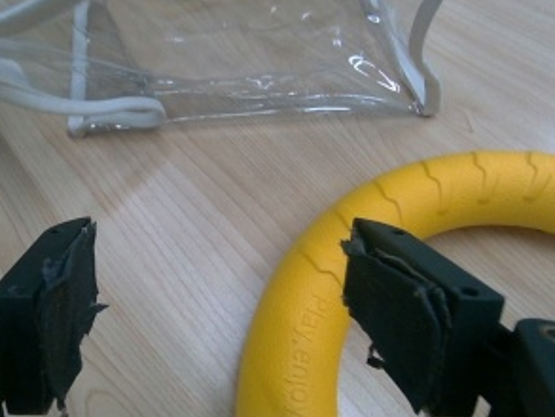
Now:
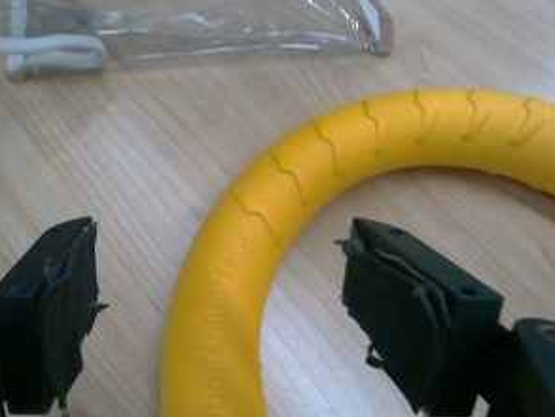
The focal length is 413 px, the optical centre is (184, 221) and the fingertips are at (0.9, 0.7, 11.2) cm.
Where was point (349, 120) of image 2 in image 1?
[411, 180]
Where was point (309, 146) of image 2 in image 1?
[375, 206]
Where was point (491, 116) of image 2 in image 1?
[552, 178]
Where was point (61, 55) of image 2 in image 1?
[122, 116]
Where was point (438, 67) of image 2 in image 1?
[483, 128]
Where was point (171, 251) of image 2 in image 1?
[233, 307]
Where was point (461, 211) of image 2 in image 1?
[523, 270]
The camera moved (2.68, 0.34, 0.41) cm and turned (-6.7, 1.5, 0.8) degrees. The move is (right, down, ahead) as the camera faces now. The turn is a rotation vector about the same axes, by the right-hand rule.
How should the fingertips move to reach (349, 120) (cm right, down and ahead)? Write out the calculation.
Same point in image 1: (411, 180)
Lens distortion: small
Without the rotation = (411, 180) rotated by (6.7, -1.5, -0.8) degrees = (400, 128)
Parallax in x = 400 - 349 = 51 px
Pixels from centre = 400 - 184 = 216 px
Depth = (focal length * move right - pixels from centre * move ahead) / parallax = (413 * 2.68 - 216 * 0.41) / 51 = (1106.84 - 88.56) / 51 = 1018.28 / 51 = 20.0 cm
Right of the camera = (x - centre x) * depth / focal length = (349 - 184) * 20.0 / 413 = 8.0 cm
Down from the camera = (y - centre y) * depth / focal length = (120 - 221) * 20.0 / 413 = -4.9 cm
From the fingertips = (right, down, depth) - fingertips = (8.0, -4.9, 20.0) - (0.9, 0.7, 11.2) = (7.1, -5.6, 8.8) cm
Between the fingers? no
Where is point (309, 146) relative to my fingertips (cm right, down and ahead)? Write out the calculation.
Same point in image 1: (375, 206)
Lens distortion: small
Without the rotation = (375, 206) rotated by (6.7, -1.5, -0.8) degrees = (364, 155)
Parallax in x = 364 - 309 = 55 px
Pixels from centre = 364 - 184 = 180 px
Depth = (focal length * move right - pixels from centre * move ahead) / parallax = (413 * 2.68 - 180 * 0.41) / 55 = (1106.84 - 73.8) / 55 = 1033.04 / 55 = 18.8 cm
Right of the camera = (x - centre x) * depth / focal length = (309 - 184) * 18.8 / 413 = 5.7 cm
Down from the camera = (y - centre y) * depth / focal length = (146 - 221) * 18.8 / 413 = -3.4 cm
From the fingertips = (right, down, depth) - fingertips = (5.7, -3.4, 18.8) - (0.9, 0.7, 11.2) = (4.8, -4.1, 7.6) cm
Between the fingers? no
